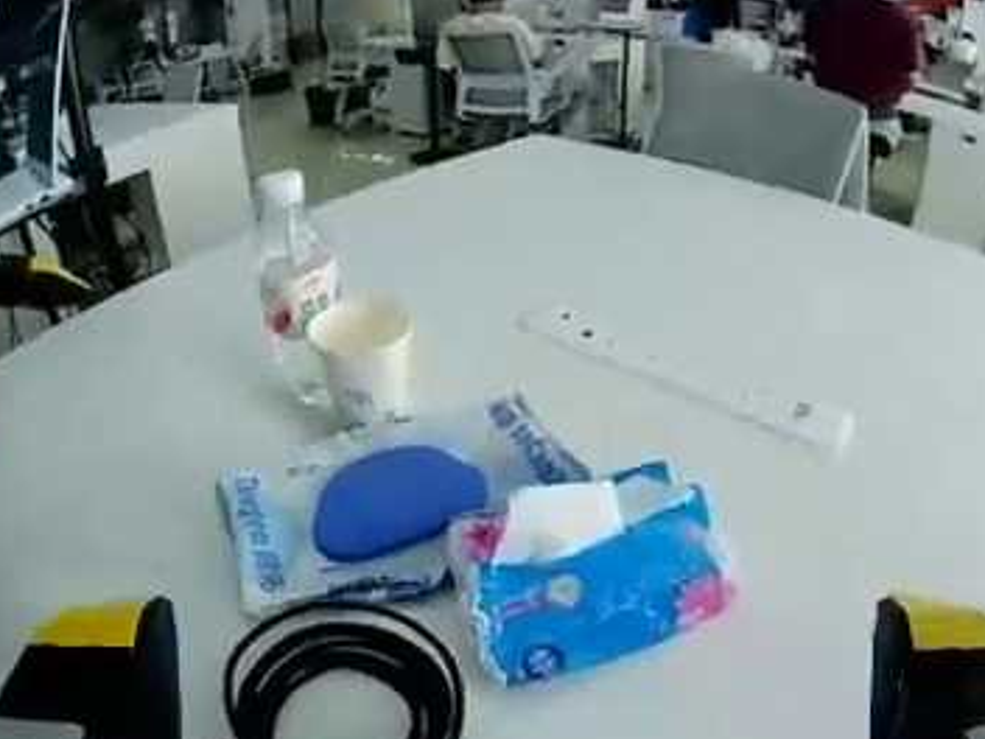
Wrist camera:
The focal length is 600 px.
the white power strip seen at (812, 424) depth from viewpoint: 425 millimetres.
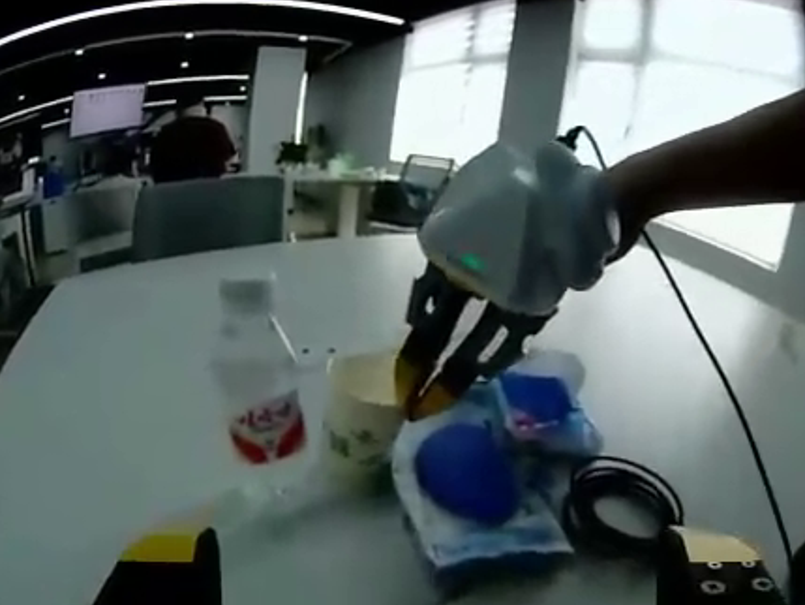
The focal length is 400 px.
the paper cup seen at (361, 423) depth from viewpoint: 270 millimetres.
